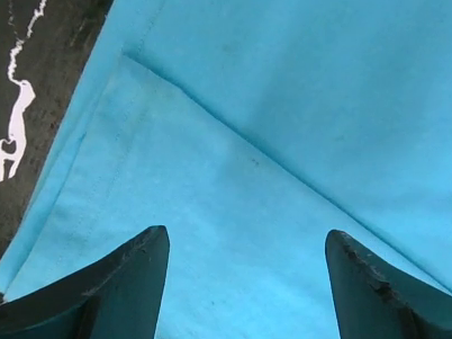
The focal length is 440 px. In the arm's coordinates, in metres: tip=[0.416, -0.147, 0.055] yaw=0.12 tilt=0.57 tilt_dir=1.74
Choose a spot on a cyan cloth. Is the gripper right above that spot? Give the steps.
Cyan cloth: pixel (387, 76)
Spot straight below the gripper: (251, 195)
Error right in the image ≈ 0.055 m
Error up in the image ≈ 0.053 m
Image right, in the arm's axes = (cos(yaw), sin(yaw)) = (cos(0.12), sin(0.12)) = (0.993, 0.120)
Image up, in the arm's axes = (-sin(yaw), cos(yaw)) = (-0.120, 0.993)
Move = error right · image right + error up · image up = 0.055 · (0.993, 0.120) + 0.053 · (-0.120, 0.993) = (0.048, 0.059) m
Goal = tip + move = (0.416, -0.147) + (0.048, 0.059) = (0.464, -0.088) m
Length of the move = √(0.048² + 0.059²) = 0.076 m
Lined up (within 0.02 m)? 0.076 ≥ 0.02, so no
